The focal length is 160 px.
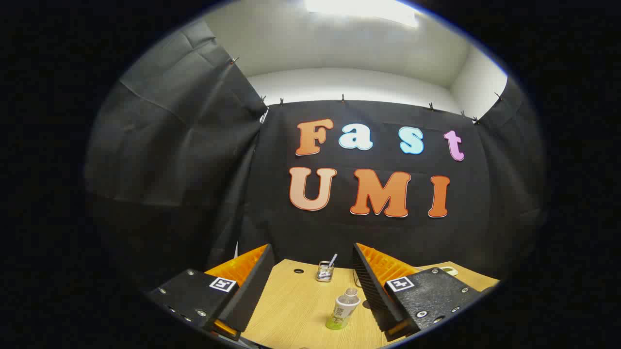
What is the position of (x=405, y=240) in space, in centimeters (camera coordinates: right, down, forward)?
(51.9, 39.1, 74.5)

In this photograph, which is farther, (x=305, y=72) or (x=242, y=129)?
(x=305, y=72)

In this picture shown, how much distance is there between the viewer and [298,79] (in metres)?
1.494

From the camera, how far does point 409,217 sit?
773 millimetres

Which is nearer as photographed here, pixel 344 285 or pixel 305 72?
pixel 344 285

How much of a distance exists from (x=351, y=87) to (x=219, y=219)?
169.1 cm

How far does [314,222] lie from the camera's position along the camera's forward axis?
895mm

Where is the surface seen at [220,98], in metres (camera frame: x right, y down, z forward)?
(-0.579, -0.584, 0.722)

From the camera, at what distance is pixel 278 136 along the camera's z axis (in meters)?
1.134

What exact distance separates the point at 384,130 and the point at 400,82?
979 mm

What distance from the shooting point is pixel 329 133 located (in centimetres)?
106.1

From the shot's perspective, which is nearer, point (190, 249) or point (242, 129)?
point (190, 249)

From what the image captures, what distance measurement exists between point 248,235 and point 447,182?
53.74 inches

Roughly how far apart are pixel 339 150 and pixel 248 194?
0.691 m

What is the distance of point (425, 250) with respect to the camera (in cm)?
69.4

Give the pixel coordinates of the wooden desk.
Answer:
(295, 309)

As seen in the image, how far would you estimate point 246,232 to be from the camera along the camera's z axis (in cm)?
92.6

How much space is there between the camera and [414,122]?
957mm
